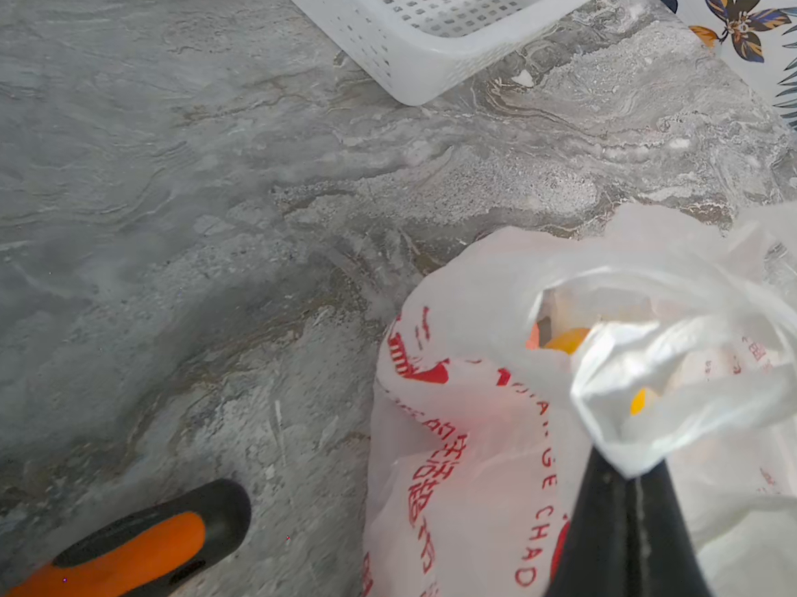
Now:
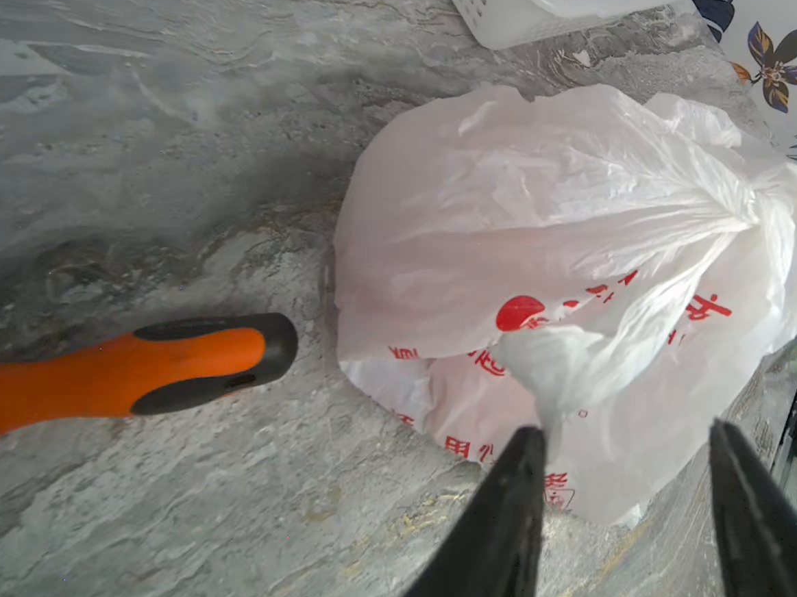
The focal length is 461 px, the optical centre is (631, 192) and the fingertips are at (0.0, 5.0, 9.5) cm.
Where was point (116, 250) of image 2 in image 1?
[34, 465]
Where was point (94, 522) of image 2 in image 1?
out of view
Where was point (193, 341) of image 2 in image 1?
[119, 552]
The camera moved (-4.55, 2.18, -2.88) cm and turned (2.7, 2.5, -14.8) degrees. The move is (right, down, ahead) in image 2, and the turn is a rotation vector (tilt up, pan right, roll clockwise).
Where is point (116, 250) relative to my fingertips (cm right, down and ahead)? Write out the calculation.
Same point in image 1: (34, 465)
Lens distortion: small
Without the rotation = (34, 465) rotated by (-2.7, -2.5, 14.8) degrees = (-97, 333)
Parallax in x = -97 − 116 = -213 px
Pixels from centre = -97 − 631 = -728 px
Depth = (focal length × move right − pixels from centre × move ahead) ÷ parallax = (461 × (-4.55) − (-728) × (-2.88)) ÷ (-213) = (-2097.55 − 2096.64) ÷ (-213) = -4194.19 ÷ (-213) = 19.7 cm
Right of the camera = (x − centre x) × depth ÷ focal length = (116 − 631) × 19.7 ÷ 461 = -22.0 cm
Down from the camera = (y − centre y) × depth ÷ focal length = (250 − 192) × 19.7 ÷ 461 = 2.5 cm
From the fingertips = (right, down, depth) − fingertips = (-22.0, 2.5, 19.7) − (0.0, 5.0, 9.5) = (-22.0, -2.5, 10.2) cm
If I closed now, would that point be between the fingertips? no
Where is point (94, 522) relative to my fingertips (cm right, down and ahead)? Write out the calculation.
Same point in image 1: out of view, so can't triangulate
Depth by eye ≈ 17.2 cm
Right of the camera ≈ -20.0 cm
Down from the camera ≈ 11.6 cm
From the fingertips = (right, down, depth) − fingertips = (-20.0, 11.6, 17.2) − (0.0, 5.0, 9.5) = (-20.0, 6.6, 7.7) cm
If I closed now, would that point be between the fingertips? no
